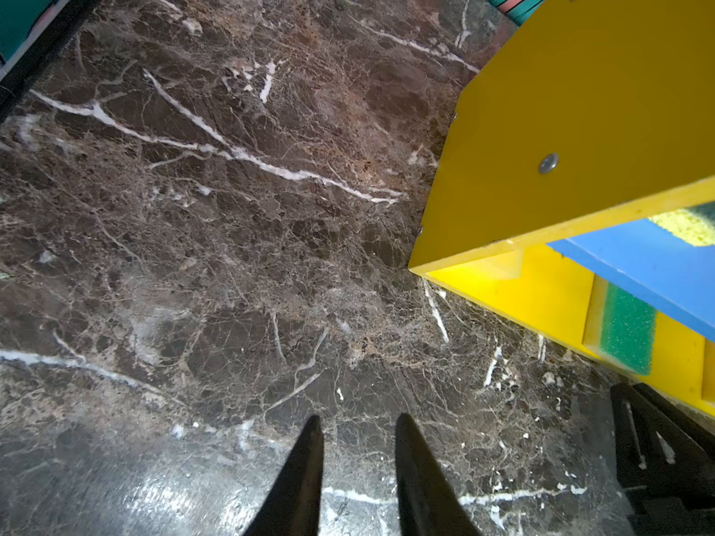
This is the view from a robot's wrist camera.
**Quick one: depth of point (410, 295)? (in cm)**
Somewhere near 28 centimetres.

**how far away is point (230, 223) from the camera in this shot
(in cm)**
24 centimetres from the camera.

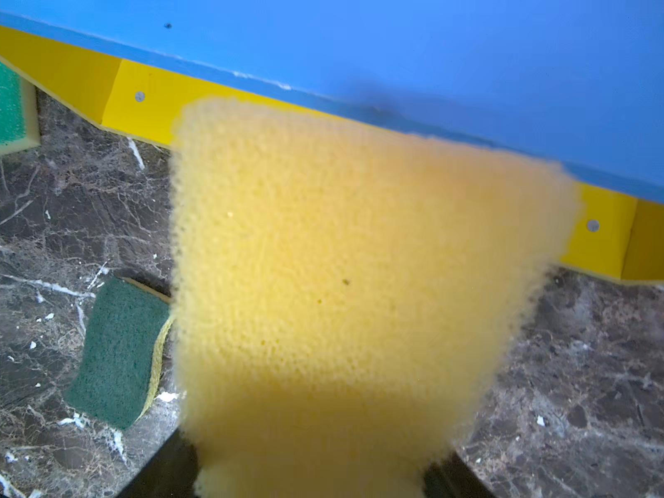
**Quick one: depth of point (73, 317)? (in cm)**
Somewhere near 25 centimetres.

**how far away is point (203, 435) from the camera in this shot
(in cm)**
7 centimetres from the camera.

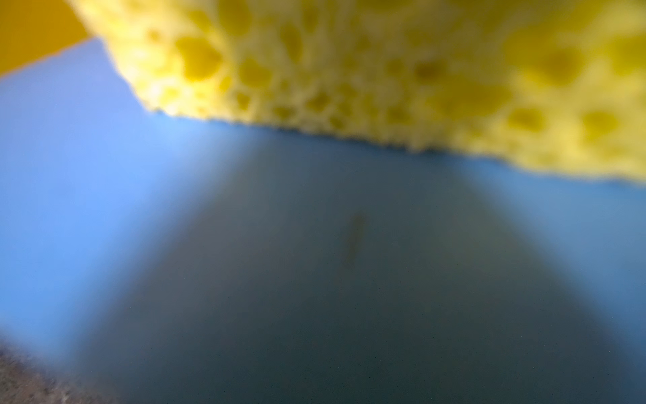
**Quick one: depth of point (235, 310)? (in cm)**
Somewhere near 9 centimetres.

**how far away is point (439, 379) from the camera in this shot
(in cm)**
7 centimetres from the camera.

